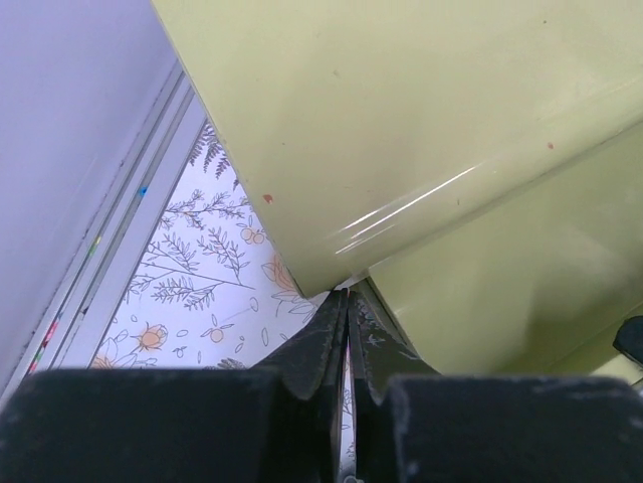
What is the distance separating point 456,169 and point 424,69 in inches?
1.35

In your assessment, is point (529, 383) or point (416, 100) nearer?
point (529, 383)

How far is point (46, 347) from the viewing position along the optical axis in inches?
13.71

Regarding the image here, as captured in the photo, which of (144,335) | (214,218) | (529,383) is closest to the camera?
(529,383)

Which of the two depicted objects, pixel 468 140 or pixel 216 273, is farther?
pixel 216 273

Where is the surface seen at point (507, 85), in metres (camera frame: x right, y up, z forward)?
(0.058, 0.049, 0.131)

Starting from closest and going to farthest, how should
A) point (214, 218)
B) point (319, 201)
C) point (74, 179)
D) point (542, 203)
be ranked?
point (319, 201)
point (542, 203)
point (214, 218)
point (74, 179)

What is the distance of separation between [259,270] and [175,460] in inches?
11.50

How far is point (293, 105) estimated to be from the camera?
0.135 metres

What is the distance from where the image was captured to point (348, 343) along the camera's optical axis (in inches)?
4.13

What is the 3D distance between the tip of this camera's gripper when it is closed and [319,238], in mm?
32

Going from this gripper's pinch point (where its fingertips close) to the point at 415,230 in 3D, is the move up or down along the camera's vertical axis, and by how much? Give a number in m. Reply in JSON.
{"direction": "up", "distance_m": 0.023}

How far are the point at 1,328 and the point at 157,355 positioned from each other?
140mm

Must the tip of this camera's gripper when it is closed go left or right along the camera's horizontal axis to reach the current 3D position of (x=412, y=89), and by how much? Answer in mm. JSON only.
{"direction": "right", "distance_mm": 20}

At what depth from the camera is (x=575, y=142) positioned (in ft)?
0.417

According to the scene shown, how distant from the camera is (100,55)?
368 millimetres

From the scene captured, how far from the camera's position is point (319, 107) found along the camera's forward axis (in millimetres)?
134

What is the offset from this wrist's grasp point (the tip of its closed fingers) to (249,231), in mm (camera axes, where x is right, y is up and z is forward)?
(-62, 28, 184)

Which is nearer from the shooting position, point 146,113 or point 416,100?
point 416,100

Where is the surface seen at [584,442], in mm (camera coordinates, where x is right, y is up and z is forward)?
(19, -14, 29)

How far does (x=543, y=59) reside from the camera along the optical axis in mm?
132

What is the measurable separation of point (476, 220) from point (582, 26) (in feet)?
0.344

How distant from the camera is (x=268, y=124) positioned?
0.440 feet

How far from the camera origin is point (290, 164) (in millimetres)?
131

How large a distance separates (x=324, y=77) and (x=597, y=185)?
16.5 centimetres

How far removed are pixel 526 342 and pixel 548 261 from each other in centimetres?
4.2

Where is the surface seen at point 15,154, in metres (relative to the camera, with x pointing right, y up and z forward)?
(-0.218, 0.062, 0.324)
